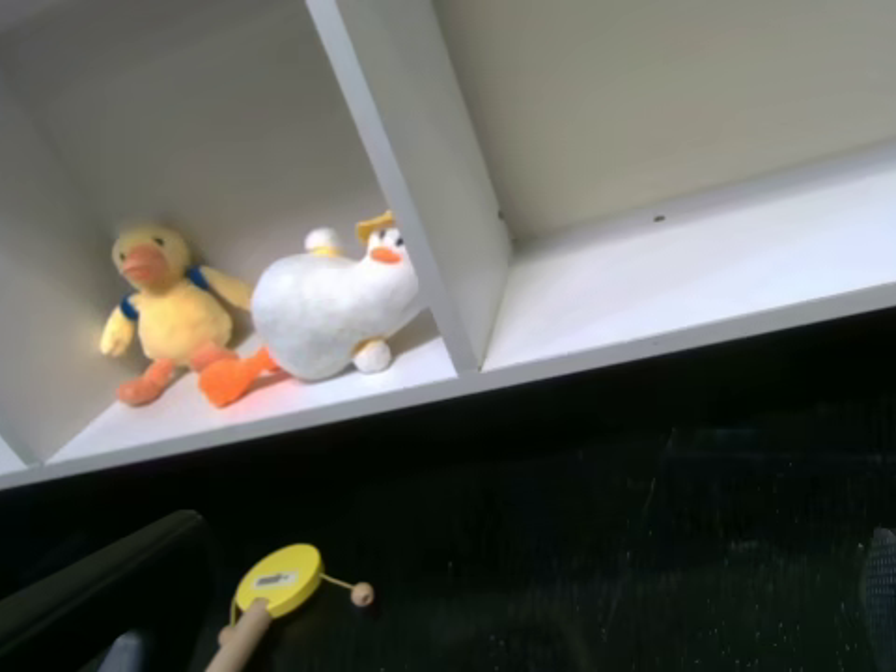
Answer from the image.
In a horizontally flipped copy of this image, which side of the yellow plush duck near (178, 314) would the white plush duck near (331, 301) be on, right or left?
left
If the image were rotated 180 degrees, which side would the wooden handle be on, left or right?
right
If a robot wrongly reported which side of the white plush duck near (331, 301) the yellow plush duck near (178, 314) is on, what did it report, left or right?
right
